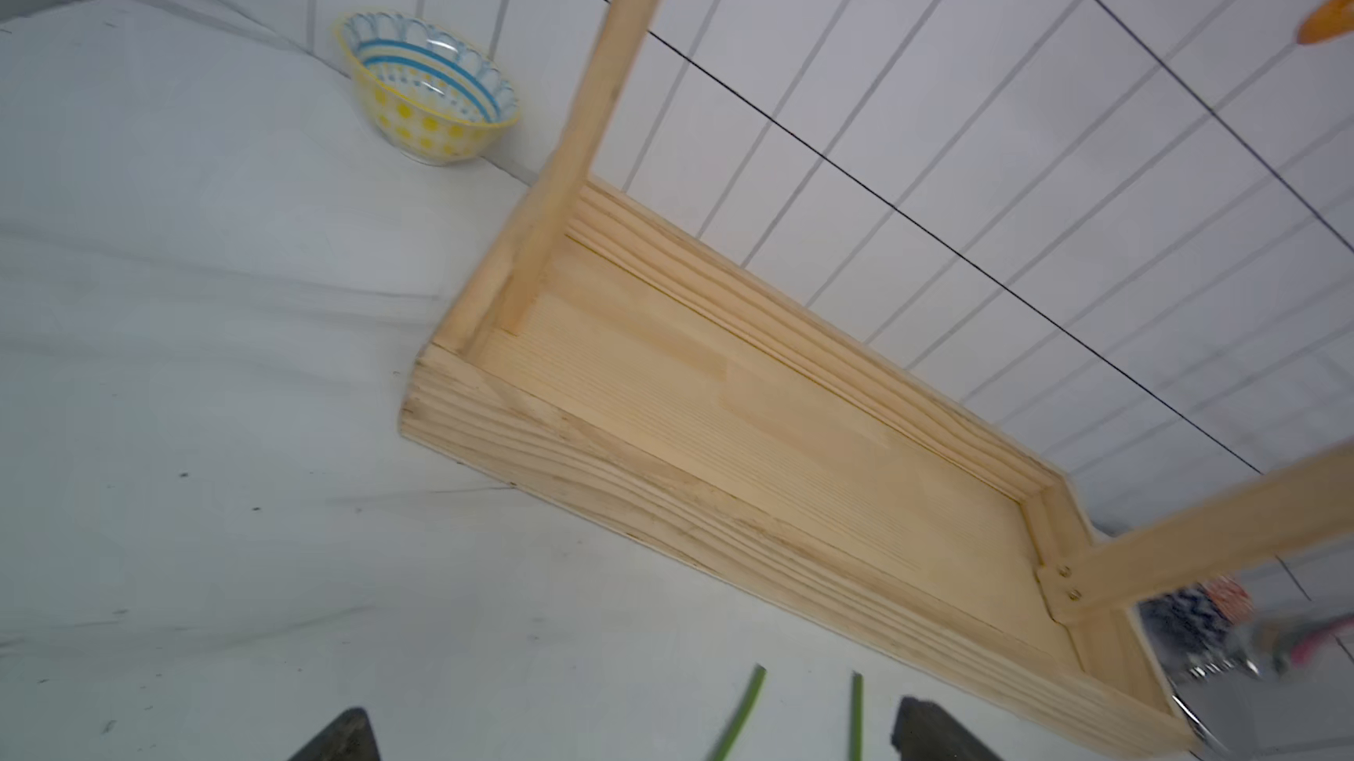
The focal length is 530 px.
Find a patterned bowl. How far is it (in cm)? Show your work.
Pixel: (421, 55)
Edges: (372, 121), (462, 40)
Span in the image = √((462 - 372)² + (121 - 40)²) = 121 px
Physical span ≈ 8.3 cm
Depth = focal length · physical span / span in the image = 530 · 8.3 / 121 = 36.4 cm
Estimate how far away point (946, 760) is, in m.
0.080
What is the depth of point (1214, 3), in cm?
31.3
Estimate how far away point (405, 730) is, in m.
0.198
